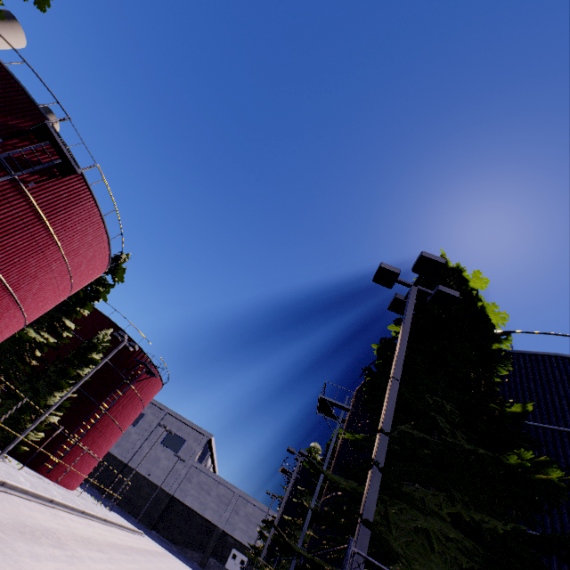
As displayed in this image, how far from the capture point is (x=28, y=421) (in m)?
20.4

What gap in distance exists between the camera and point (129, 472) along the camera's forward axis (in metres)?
49.8

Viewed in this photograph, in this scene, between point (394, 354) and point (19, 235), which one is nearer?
point (394, 354)

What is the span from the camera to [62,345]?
24172mm

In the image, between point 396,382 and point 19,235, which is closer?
point 396,382

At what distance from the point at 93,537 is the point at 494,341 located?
2246 centimetres

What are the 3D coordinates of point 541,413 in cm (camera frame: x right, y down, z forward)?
(840, 421, 931)

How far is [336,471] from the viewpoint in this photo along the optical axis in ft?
45.2

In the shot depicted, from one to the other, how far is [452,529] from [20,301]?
21.6 m

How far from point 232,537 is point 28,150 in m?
59.1

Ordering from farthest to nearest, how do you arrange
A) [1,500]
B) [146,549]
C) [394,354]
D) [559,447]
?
[146,549], [1,500], [559,447], [394,354]

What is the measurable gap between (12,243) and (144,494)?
2015 inches

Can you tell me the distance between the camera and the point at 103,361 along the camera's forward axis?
22797 mm

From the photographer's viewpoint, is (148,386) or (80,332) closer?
(80,332)

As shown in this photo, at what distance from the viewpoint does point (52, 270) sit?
55.6 feet

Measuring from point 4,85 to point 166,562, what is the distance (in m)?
37.1

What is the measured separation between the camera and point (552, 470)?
5145 millimetres

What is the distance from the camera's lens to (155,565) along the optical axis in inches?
813

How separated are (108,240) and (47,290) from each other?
4685mm

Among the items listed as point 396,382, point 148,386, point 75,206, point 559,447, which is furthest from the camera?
point 148,386

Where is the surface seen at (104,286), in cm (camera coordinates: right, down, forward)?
(-1733, 13, 2739)

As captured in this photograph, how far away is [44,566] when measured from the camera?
8.34m

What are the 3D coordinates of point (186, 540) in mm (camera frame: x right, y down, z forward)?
(-16478, 42723, 47719)
